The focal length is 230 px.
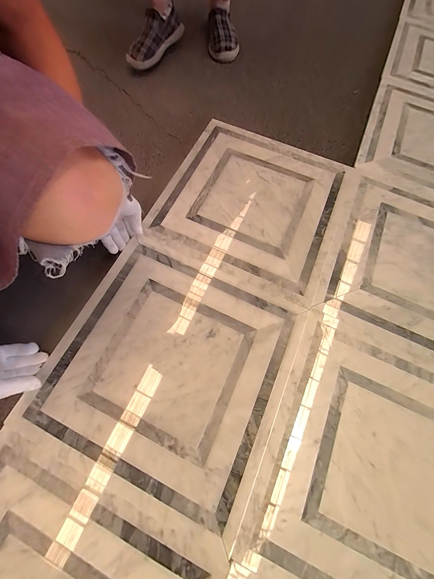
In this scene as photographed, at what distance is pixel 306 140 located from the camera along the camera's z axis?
62.7 centimetres

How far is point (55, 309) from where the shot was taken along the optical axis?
19.75 inches

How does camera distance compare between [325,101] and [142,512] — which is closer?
[142,512]

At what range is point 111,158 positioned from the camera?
20.2 cm

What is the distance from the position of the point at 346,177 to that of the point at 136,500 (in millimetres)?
768

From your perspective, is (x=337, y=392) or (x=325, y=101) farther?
(x=325, y=101)

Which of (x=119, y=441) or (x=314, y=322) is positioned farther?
(x=314, y=322)

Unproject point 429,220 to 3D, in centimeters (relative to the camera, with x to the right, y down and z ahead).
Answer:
(49.5, -16.5, 54.4)

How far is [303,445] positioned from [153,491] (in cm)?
24.6

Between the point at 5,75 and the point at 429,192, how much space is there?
2.655 feet

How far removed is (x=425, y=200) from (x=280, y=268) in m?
0.42

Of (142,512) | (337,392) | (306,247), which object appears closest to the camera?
(142,512)

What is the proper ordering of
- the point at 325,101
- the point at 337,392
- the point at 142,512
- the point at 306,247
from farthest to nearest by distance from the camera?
the point at 325,101
the point at 306,247
the point at 337,392
the point at 142,512

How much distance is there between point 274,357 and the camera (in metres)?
0.44

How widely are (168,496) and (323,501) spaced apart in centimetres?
24.0

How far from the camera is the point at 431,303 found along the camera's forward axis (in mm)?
485

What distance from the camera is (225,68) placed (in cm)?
72.5

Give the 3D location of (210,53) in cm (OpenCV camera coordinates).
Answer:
(-2.1, -79.1, 73.0)

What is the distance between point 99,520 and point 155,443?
0.392ft

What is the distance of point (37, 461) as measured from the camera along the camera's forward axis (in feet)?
1.20

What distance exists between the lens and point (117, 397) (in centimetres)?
40.1

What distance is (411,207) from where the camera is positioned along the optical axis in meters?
0.56

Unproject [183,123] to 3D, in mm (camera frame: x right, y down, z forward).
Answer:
(-96, -473, 627)
